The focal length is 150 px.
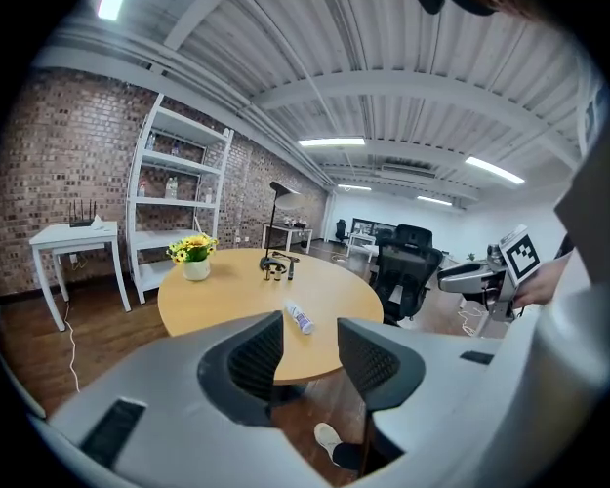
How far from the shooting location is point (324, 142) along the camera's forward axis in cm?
226.4

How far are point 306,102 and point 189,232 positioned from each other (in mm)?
2786

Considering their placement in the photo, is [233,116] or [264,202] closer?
[233,116]

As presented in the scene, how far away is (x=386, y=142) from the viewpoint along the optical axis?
2487 mm

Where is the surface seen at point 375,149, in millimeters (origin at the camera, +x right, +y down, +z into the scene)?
(1505, -2037, 2654)

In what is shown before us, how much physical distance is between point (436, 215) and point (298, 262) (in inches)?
233.82

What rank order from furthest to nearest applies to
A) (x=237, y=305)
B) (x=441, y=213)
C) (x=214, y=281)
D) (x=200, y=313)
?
(x=441, y=213)
(x=214, y=281)
(x=237, y=305)
(x=200, y=313)

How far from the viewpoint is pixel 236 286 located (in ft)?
1.843

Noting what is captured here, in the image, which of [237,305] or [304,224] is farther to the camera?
[304,224]

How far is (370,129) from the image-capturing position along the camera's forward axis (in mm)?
2337

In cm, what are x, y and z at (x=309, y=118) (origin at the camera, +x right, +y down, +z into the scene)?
(7.5, -247.8, 237.2)

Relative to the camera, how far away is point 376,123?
2.115m

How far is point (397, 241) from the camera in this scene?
106.2 cm

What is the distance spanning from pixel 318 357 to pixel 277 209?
3739mm

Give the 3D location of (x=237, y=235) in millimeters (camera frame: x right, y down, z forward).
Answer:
(-1353, -163, 2825)

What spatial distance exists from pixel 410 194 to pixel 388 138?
2.957 meters

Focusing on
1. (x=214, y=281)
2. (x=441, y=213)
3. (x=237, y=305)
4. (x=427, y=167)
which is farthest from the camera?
(x=441, y=213)

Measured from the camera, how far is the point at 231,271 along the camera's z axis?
0.675 metres

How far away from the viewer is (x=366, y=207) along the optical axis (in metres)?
5.261

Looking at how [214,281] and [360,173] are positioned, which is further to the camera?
[360,173]

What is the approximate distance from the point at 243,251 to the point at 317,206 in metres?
5.292

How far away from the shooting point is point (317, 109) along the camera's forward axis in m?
2.073

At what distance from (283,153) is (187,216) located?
2654 millimetres
